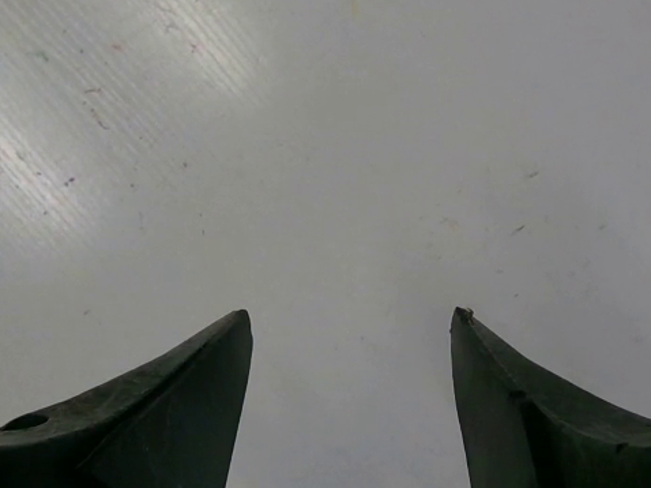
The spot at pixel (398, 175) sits 13.0 inches from the camera.
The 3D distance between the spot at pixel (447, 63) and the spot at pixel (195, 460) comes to 11.4 inches.
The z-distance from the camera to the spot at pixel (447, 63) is 12.9 inches.
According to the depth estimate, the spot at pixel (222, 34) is 12.3 inches from the camera.
